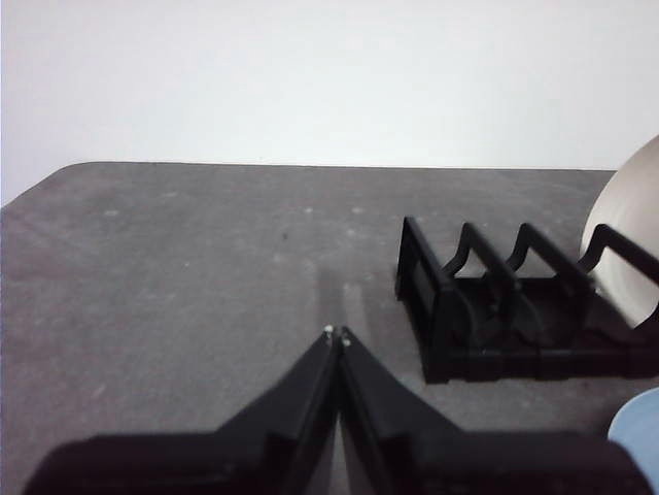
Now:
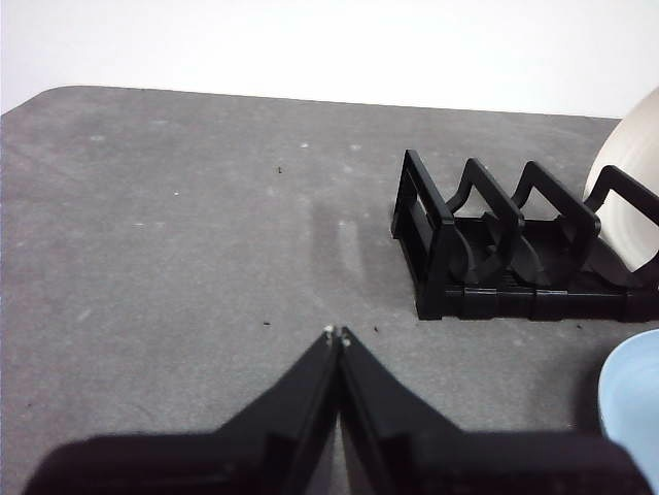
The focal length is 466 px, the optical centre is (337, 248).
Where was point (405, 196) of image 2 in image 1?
[405, 260]
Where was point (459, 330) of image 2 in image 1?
[466, 393]
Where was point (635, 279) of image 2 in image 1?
[637, 336]
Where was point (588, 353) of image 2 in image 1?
[596, 412]
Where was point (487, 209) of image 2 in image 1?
[487, 269]
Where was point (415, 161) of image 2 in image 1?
[413, 228]
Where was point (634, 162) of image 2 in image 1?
[626, 219]
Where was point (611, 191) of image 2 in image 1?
[606, 248]
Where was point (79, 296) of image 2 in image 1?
[94, 372]
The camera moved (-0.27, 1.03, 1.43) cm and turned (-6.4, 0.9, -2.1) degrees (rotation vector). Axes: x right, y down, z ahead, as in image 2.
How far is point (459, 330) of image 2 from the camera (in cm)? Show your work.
Same point in image 1: (466, 393)
Lens distortion: small
Corrected for the turn = (466, 393) rotated by (6.4, -0.9, 2.1) degrees = (450, 341)
Shift in y = 341 - 330 = 11 px
Pixels from centre = 341 - 248 = 93 px
Depth = (focal length · move down - pixels from centre · move ahead) / shift = (466 · 1.03 - 93 · 1.43) / 11 = (479.98 - 132.99) / 11 = 346.99 / 11 = 31.5 cm
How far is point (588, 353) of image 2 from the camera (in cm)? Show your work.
Same point in image 1: (596, 412)
Lens distortion: small
Corrected for the turn = (596, 412) rotated by (6.4, -0.9, 2.1) degrees = (573, 363)
Shift in x = 573 - 588 = -15 px
Pixels from centre = 573 - 337 = 236 px
Depth = (focal length · move right - pixels from centre · move ahead) / shift = (466 · (-0.27) - 236 · 1.43) / (-15) = (-125.82 - 337.48) / (-15) = -463.3 / (-15) = 30.9 cm
